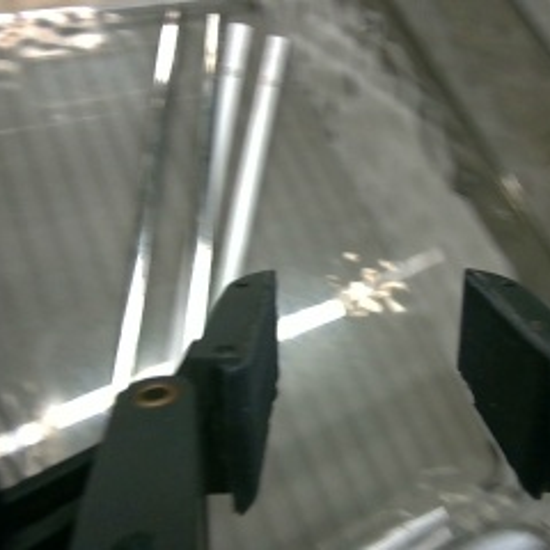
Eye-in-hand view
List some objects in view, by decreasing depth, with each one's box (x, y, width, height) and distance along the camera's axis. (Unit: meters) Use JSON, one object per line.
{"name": "silver metal rod", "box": [213, 37, 76, 263], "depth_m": 0.240}
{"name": "silver metal rod", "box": [112, 9, 69, 383], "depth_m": 0.229}
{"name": "silver metal rod", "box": [167, 23, 85, 341], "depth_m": 0.217}

